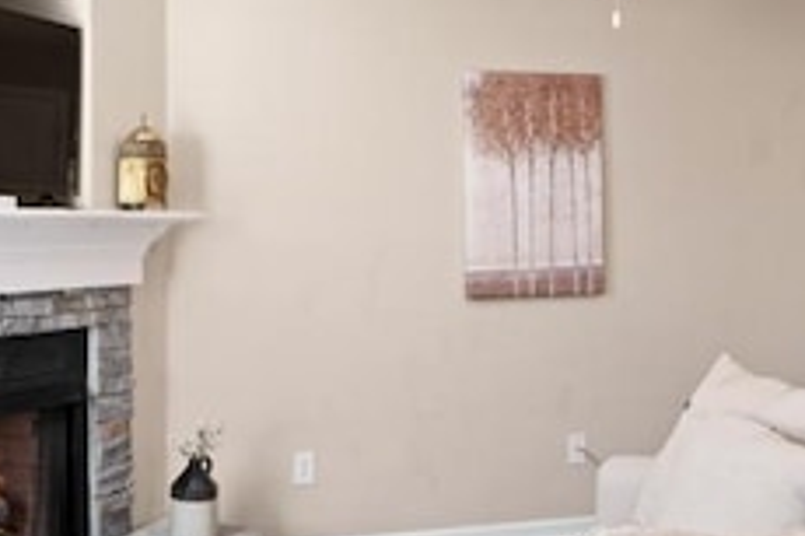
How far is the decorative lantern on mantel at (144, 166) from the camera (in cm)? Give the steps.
Endpoints: (141, 120), (141, 210)
Physical size: about 30.3 cm
Apparent size = 210 - 120 = 90 px
Focal length: about 1080 px
Distance from the camera = focal length * physical size / apparent size = 1080 * 30.3 / 90 = 363.6 cm
